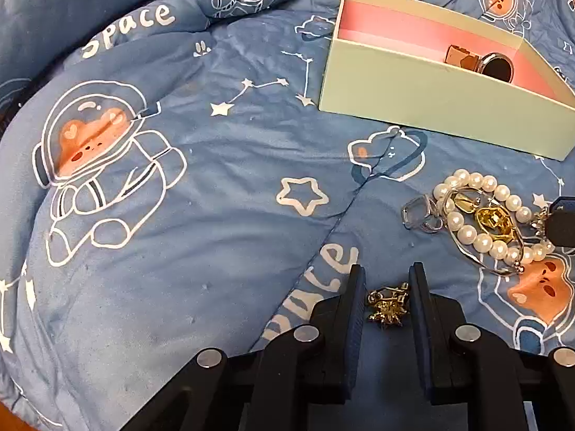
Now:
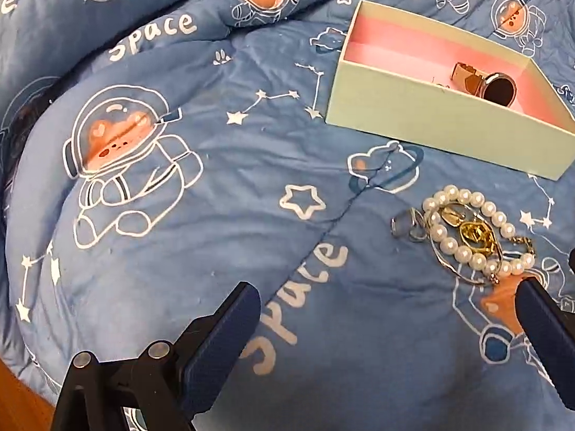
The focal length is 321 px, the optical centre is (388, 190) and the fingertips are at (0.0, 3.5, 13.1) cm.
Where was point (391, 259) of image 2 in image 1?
[407, 255]
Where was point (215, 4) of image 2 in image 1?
out of view
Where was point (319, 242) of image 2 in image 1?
[326, 241]
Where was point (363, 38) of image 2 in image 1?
[353, 22]
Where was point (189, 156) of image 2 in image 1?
[170, 152]
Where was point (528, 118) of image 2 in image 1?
[533, 95]
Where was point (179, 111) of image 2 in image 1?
[158, 105]
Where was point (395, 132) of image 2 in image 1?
[394, 116]
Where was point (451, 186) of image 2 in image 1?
[461, 170]
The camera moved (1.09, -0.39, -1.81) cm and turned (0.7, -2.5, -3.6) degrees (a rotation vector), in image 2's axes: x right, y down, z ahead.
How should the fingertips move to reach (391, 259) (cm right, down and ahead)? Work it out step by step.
Same point in image 1: (407, 255)
Lens distortion: small
With the camera's turn undone = (407, 255) rotated by (-0.7, 2.5, 3.6) degrees = (417, 261)
Disparity in x = 417 − 391 = 26 px
Pixels from centre = 417 − 388 = 29 px
Depth = (focal length × move right − pixels from centre × move ahead) / disparity = (321 × 1.09 − 29 × (-1.81)) / 26 = (349.89 − (-52.49)) / 26 = 402.38 / 26 = 15.5 cm
Right of the camera = (x − centre x) × depth / focal length = (391 − 388) × 15.5 / 321 = 0.1 cm
Down from the camera = (y − centre y) × depth / focal length = (259 − 190) × 15.5 / 321 = 3.3 cm
From the fingertips = (right, down, depth) − fingertips = (0.1, 3.3, 15.5) − (0.0, 3.5, 13.1) = (0.1, -0.2, 2.4) cm
Between the fingers? no
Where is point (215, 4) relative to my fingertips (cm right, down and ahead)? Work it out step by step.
Same point in image 1: out of view, so can't triangulate
Estimated depth ≈ 20.3 cm
Right of the camera ≈ -14.2 cm
Down from the camera ≈ -15.3 cm
From the fingertips = (right, down, depth) − fingertips = (-14.2, -15.3, 20.3) − (0.0, 3.5, 13.1) = (-14.2, -18.8, 7.2) cm
Between the fingers? no
